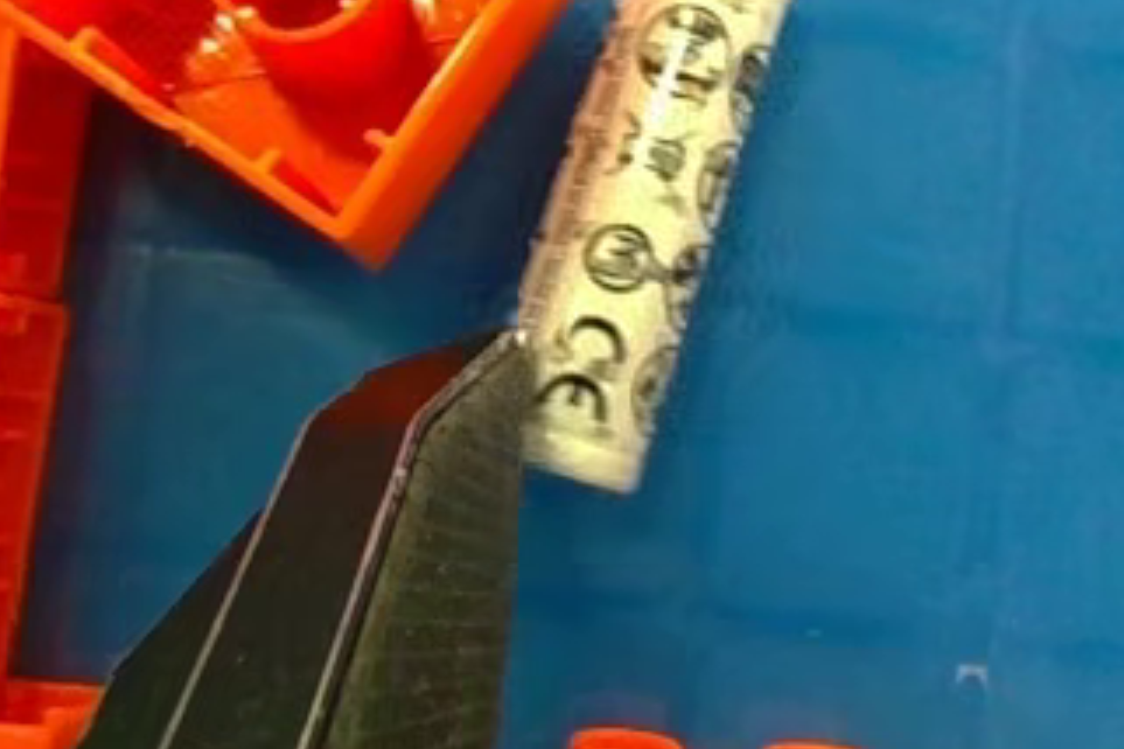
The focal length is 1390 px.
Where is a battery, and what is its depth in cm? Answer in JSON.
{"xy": [656, 197], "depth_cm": 11.3}
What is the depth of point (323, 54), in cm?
10.4
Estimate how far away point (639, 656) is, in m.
0.12
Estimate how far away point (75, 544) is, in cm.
11.3
